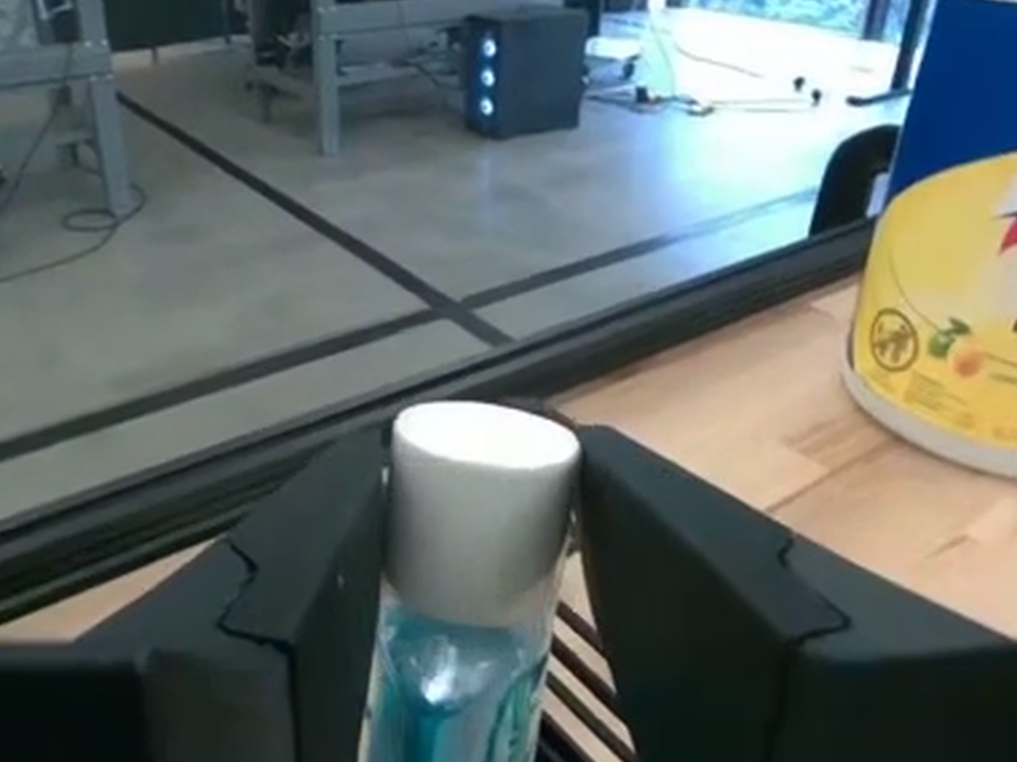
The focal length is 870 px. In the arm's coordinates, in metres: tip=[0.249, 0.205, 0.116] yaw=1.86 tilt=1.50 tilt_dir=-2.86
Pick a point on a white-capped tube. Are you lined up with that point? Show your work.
White-capped tube: at (480, 487)
Going straight down, the gripper lands at: (487, 461)
Error right in the image ≈ -0.002 m
Error up in the image ≈ -0.014 m
Image right, in the arm's axes = (cos(yaw), sin(yaw)) = (cos(1.86), sin(1.86)) = (-0.285, 0.958)
Image up, in the arm's axes = (-sin(yaw), cos(yaw)) = (-0.958, -0.285)
Move = error right · image right + error up · image up = -0.002 · (-0.285, 0.958) + (-0.014) · (-0.958, -0.285) = (0.014, 0.002) m
New position = tip + move = (0.249, 0.205) + (0.014, 0.002) = (0.263, 0.207) m
Distance to move = √(0.014² + 0.002²) = 0.014 m
Lined up (within 0.02 m)? 0.014 < 0.02, so yes
